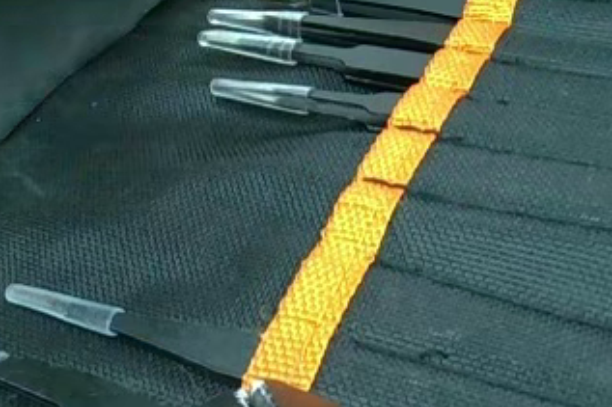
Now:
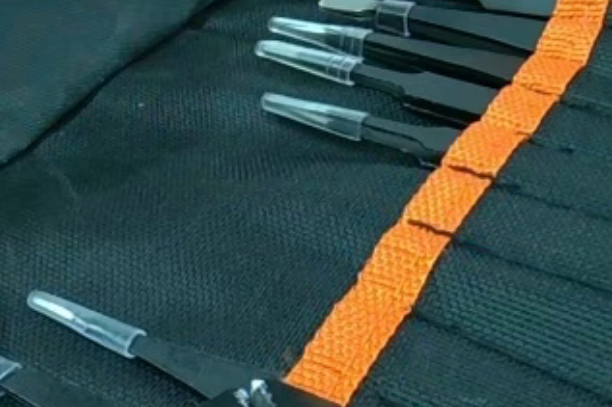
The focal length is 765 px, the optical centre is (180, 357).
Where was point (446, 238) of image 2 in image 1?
[401, 190]
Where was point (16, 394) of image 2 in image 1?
[6, 382]
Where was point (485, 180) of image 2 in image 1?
[430, 135]
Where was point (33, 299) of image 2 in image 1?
[11, 293]
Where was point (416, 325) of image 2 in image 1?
[381, 271]
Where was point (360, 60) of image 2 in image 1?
[299, 41]
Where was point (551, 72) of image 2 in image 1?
[479, 34]
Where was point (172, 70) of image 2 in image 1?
[121, 69]
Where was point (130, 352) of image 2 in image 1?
[111, 330]
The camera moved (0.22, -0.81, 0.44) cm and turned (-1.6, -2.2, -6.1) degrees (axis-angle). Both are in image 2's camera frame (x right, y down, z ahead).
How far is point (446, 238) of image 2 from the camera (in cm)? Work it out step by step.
In image 1: (401, 190)
Lens distortion: small
Corrected for the turn = (401, 190) rotated by (1.6, 2.2, 6.1) degrees = (453, 192)
Disparity in y = 192 - 238 = -46 px
Pixels from centre = 192 - 357 = -165 px
Depth = (focal length · move down - pixels from centre · move ahead) / disparity = (765 · (-0.81) - (-165) · 0.44) / (-46) = (-619.65 - (-72.6)) / (-46) = -547.05 / (-46) = 11.9 cm
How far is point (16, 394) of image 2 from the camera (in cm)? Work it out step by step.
In image 1: (6, 382)
Lens distortion: small
Corrected for the turn = (6, 382) rotated by (1.6, 2.2, 6.1) degrees = (36, 344)
Disparity in y = 344 - 394 = -50 px
Pixels from centre = 344 - 357 = -13 px
Depth = (focal length · move down - pixels from centre · move ahead) / disparity = (765 · (-0.81) - (-13) · 0.44) / (-50) = (-619.65 - (-5.72)) / (-50) = -613.93 / (-50) = 12.3 cm
